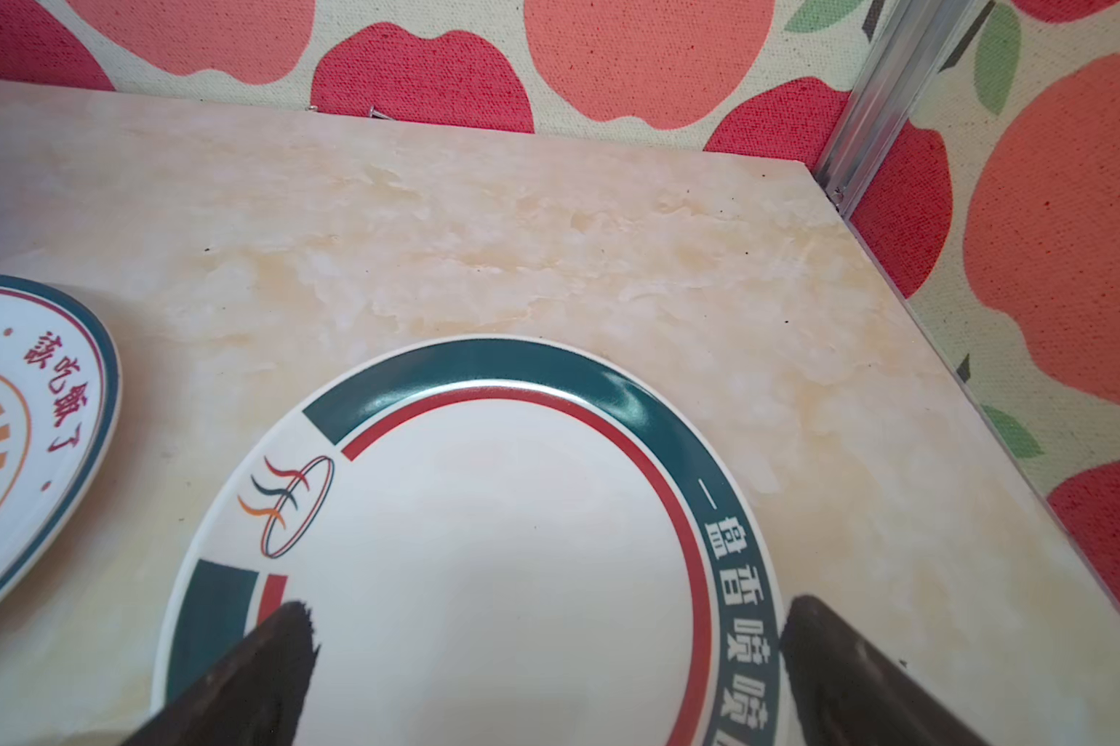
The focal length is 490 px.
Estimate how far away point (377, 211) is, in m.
0.295
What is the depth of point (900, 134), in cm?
39.2
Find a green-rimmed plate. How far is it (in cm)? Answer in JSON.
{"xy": [503, 525], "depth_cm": 17.4}
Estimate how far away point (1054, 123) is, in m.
0.280
